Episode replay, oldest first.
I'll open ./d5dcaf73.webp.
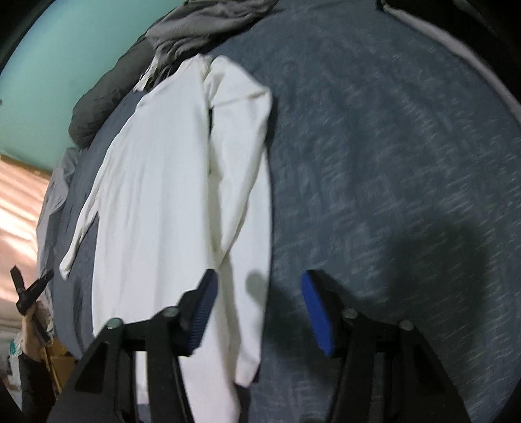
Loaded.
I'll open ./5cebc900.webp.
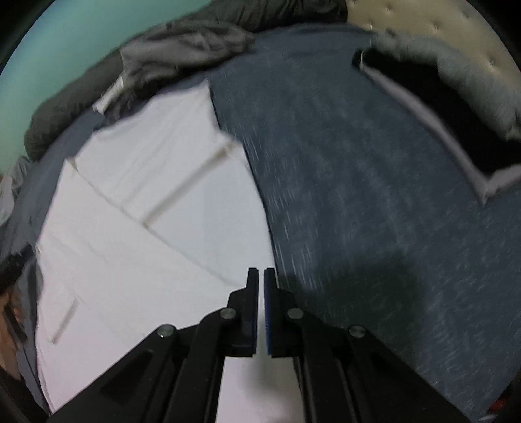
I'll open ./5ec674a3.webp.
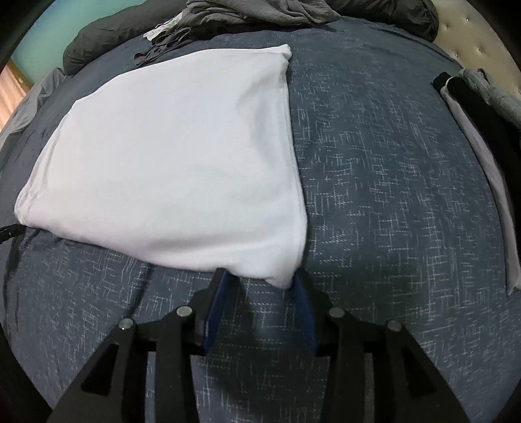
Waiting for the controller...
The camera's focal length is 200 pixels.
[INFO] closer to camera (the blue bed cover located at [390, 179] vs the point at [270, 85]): blue bed cover located at [390, 179]
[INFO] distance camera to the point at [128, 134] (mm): 162
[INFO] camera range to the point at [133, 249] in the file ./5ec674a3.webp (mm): 122
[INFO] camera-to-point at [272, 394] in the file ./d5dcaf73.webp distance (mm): 105
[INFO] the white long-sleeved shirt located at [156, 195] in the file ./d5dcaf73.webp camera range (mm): 215
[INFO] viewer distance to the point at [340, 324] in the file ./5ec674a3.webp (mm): 62
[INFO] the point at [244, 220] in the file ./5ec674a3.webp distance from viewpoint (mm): 119
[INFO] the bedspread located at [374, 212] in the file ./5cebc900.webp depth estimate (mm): 141
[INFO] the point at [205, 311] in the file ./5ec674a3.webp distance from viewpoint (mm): 71
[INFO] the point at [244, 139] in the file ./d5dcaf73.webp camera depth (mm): 177
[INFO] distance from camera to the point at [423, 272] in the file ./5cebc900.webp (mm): 111
